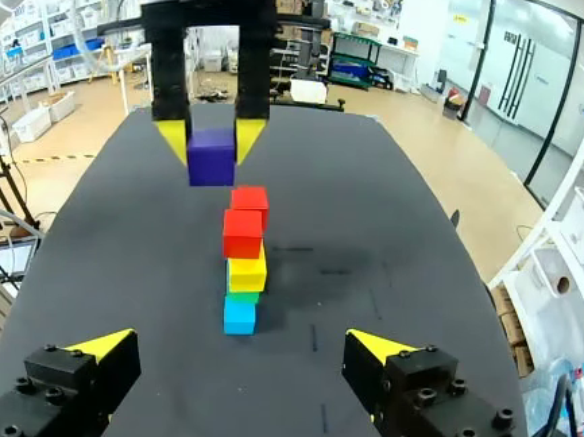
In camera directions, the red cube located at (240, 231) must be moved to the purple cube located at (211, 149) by 0.017 metres left, 0.051 metres up and 0.055 metres back.
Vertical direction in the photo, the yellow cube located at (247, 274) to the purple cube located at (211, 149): up.
